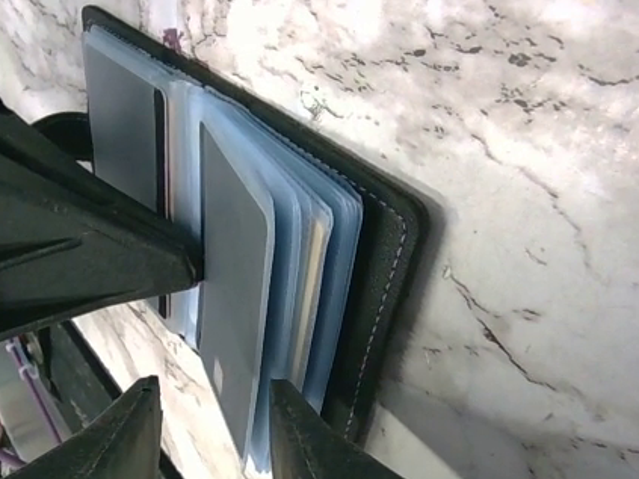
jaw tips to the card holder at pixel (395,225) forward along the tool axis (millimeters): 8
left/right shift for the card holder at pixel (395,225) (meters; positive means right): 0.037
